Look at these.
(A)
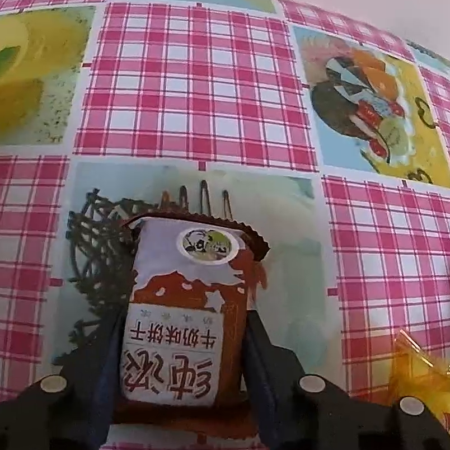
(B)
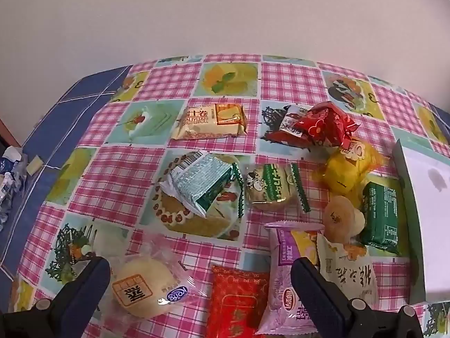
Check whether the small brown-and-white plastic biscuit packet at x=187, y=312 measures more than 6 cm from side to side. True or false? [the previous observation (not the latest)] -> False
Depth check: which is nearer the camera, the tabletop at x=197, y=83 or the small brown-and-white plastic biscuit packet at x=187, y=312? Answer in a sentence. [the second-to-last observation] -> Between the tabletop at x=197, y=83 and the small brown-and-white plastic biscuit packet at x=187, y=312, the one closer to the camera is the small brown-and-white plastic biscuit packet.
